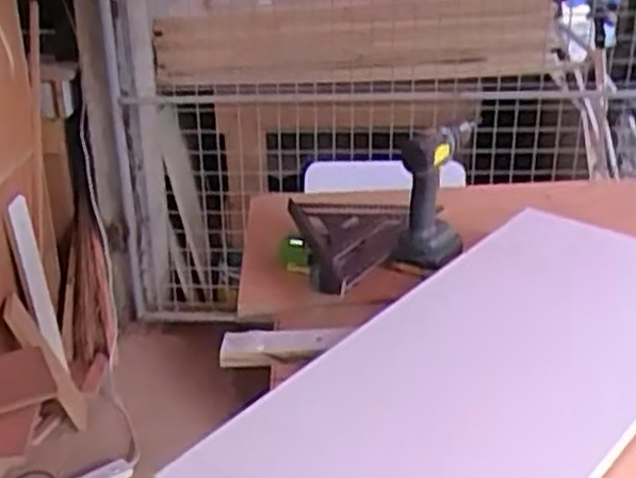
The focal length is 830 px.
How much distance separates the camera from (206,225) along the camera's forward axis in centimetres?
255.8

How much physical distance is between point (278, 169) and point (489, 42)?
832mm

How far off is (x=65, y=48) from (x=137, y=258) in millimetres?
643

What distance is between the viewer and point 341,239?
141.2 centimetres

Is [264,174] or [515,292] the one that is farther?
[264,174]

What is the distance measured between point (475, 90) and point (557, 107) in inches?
9.01

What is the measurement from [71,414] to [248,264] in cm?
110.3

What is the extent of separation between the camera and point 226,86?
2.315m

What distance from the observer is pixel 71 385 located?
231.0 centimetres

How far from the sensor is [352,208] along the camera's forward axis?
5.139 ft

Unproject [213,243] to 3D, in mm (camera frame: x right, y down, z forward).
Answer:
(-326, 15, 2594)

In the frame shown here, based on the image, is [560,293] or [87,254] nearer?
[560,293]

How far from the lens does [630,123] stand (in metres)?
2.544

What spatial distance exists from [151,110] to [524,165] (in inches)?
42.84

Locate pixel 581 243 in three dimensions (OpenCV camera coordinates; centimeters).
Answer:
(41.8, 0.8, 135.1)

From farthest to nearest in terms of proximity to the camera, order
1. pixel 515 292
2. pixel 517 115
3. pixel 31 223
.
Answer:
pixel 517 115 > pixel 31 223 > pixel 515 292

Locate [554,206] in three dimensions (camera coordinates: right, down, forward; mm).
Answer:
(465, -64, 1667)

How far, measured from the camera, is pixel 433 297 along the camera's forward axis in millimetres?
1252

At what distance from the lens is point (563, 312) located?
1.289m

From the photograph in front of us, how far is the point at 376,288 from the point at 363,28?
4.349 ft

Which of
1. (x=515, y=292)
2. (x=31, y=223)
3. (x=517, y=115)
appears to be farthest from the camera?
(x=517, y=115)

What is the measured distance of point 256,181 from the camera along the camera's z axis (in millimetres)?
2452

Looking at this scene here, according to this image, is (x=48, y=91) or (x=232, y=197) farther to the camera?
(x=232, y=197)
